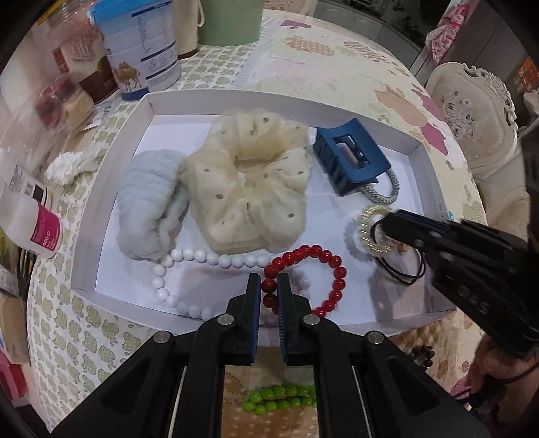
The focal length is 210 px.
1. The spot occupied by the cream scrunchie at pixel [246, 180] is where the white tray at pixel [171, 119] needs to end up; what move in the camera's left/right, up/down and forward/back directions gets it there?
9.3 centimeters to the right; 8.7 centimeters down; 4.9 centimeters back
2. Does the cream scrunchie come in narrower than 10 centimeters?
yes
